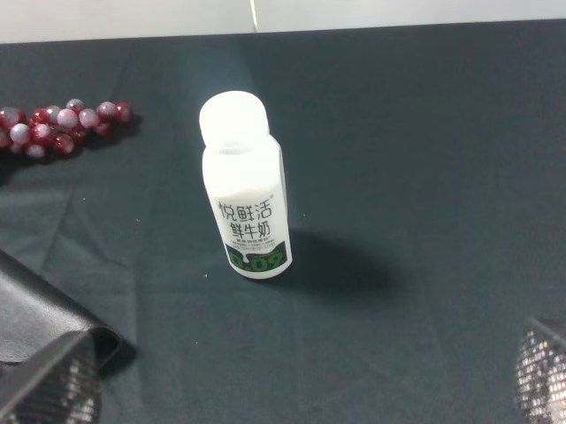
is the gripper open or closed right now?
the gripper is open, with its two fingers far apart at the bottom corners.
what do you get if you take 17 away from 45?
45 minus 17 is 28.
How far away does point (x=249, y=115) sit from the point where this was shot, in cm? Tell me briefly.
Approximately 33 cm.
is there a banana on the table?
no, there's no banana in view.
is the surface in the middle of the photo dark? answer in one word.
yes
So is point (x=472, y=64) further from the camera than 100 cm, would you say? (Y/N)
N
Are the camera and the bottle at (x=247, y=194) less than 20 cm apart? (Y/N)
N
